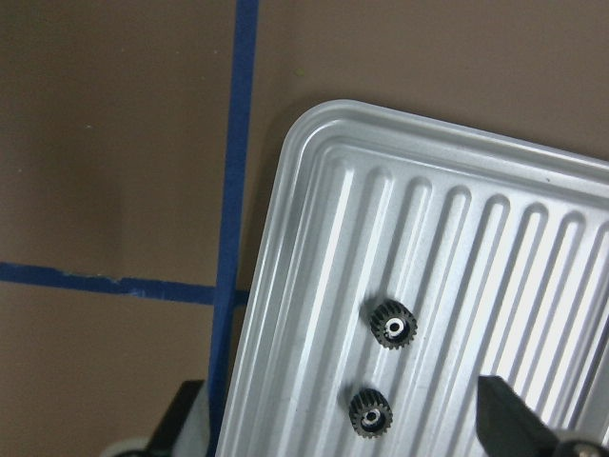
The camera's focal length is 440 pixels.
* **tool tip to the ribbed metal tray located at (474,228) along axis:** 67 mm
